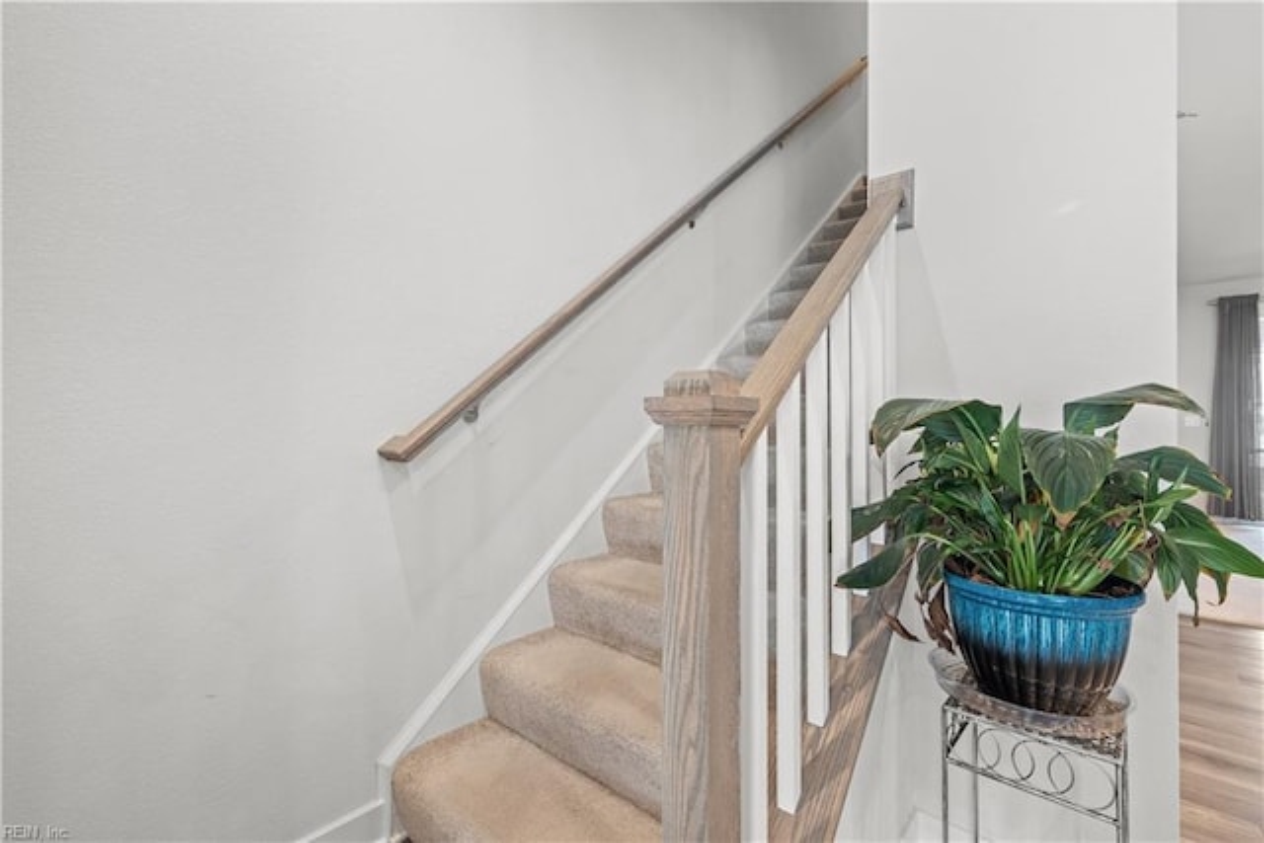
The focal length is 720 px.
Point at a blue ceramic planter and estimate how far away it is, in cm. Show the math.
Location: (1041, 642)
Endpoints: (952, 626), (1122, 658)
Span in the image = √((1122 - 952)² + (658 - 626)²) = 173 px
Real span ≈ 27.4 cm
Distance = focal length × real span / span in the image = 720 × 27.4 / 173 = 114.0 cm
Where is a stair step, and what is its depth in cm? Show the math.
Location: (583, 709)
Endpoints: (496, 648), (662, 766)
Span in the image = √((662 - 496)² + (766 - 648)²) = 204 px
Real span ≈ 47.5 cm
Distance = focal length × real span / span in the image = 720 × 47.5 / 204 = 167.6 cm
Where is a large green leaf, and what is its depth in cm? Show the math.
Location: (1122, 405)
Endpoints: (1063, 417), (1187, 395)
Span in the image = √((1187 - 1063)² + (417 - 395)²) = 126 px
Real span ≈ 21.0 cm
Distance = focal length × real span / span in the image = 720 × 21.0 / 126 = 120.0 cm
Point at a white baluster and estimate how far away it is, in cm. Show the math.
Location: (789, 605)
Endpoints: (789, 810), (796, 376)
Span in the image = √((796 - 789)² + (810 - 376)²) = 434 px
Real span ≈ 71.7 cm
Distance = focal length × real span / span in the image = 720 × 71.7 / 434 = 118.9 cm
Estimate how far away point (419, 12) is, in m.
1.809
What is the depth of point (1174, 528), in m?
1.119
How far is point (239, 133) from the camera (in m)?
1.505
